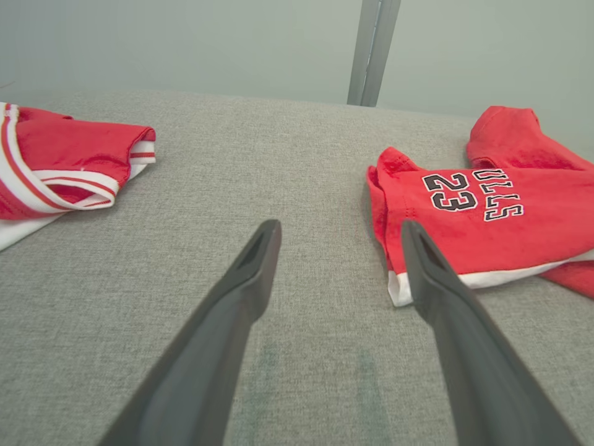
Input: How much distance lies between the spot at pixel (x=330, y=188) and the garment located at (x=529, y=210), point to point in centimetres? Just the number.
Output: 14.1
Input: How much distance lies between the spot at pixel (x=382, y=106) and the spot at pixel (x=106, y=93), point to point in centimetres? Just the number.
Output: 54.1
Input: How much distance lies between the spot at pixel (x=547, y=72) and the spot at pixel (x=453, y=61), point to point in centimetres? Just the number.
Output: 24.2
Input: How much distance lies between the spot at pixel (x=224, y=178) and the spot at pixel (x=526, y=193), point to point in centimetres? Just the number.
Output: 22.2
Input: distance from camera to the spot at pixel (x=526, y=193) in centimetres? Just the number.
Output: 19.5
